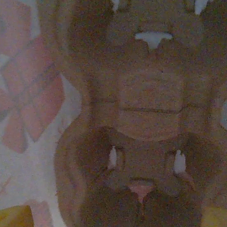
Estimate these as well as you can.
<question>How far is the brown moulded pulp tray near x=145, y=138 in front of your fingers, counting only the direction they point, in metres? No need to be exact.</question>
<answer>0.05 metres.</answer>
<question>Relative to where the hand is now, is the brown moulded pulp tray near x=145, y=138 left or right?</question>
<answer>Right.</answer>
